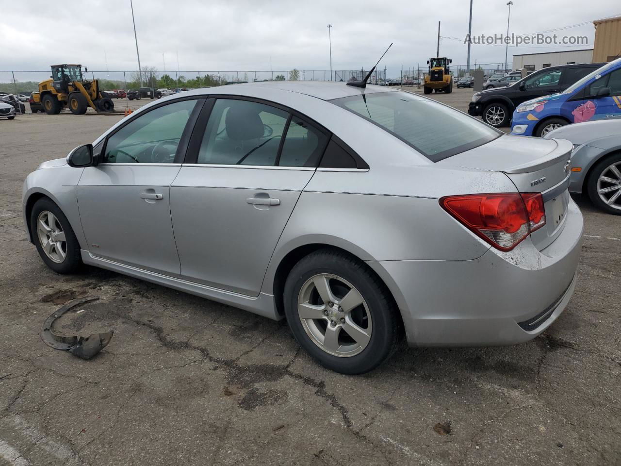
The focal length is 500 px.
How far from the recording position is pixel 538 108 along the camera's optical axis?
9094 millimetres

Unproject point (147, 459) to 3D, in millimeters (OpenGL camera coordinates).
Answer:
(-718, -997, -2207)

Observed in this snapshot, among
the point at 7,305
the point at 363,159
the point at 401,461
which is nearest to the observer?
the point at 401,461

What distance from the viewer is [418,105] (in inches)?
130

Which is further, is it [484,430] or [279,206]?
[279,206]

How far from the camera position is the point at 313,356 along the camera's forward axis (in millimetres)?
2850

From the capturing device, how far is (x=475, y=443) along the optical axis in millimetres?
2211

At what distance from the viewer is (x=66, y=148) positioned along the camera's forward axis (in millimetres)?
13188

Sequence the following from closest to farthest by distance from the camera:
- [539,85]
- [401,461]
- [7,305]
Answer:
[401,461] → [7,305] → [539,85]

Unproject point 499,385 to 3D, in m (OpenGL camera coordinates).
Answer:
(0.99, -0.80, -2.62)

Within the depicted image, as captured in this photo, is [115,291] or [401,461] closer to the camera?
[401,461]

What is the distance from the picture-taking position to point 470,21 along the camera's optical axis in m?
47.4

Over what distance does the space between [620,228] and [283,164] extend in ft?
12.9

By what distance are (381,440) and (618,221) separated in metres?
4.32

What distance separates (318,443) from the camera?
226 cm

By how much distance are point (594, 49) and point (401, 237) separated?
31.0 m

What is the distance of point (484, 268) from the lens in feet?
7.29

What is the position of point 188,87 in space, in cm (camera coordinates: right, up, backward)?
(-1093, 1307, -4516)

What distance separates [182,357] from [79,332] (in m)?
0.86

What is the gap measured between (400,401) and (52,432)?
170cm

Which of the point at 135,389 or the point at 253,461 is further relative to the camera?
the point at 135,389

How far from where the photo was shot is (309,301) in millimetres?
2789

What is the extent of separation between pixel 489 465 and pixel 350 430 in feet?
2.01
